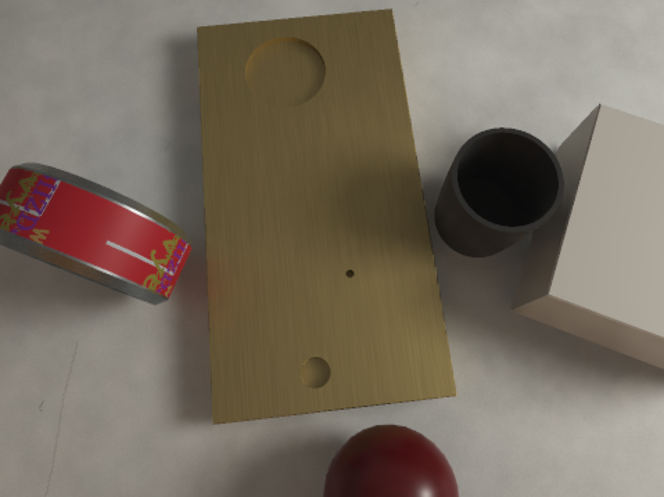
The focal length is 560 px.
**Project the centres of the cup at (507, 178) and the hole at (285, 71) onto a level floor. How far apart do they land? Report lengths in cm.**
13.1

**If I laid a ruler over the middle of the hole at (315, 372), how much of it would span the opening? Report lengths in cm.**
1.4

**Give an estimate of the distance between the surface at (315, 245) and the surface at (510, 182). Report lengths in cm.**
10.6

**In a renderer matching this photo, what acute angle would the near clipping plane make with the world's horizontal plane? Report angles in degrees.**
13

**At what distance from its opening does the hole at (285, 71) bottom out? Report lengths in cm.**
0.4

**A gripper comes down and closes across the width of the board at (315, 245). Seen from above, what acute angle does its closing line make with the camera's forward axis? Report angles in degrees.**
84

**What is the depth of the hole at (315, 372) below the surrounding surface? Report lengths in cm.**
0.5

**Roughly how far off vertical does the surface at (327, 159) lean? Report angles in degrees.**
90

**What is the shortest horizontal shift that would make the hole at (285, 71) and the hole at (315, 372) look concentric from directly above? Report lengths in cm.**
16.2

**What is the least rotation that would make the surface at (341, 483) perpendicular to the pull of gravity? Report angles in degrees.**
53

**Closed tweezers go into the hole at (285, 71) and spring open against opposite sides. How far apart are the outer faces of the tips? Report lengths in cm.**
4.5

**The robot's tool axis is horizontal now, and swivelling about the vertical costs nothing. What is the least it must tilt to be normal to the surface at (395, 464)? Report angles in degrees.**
56

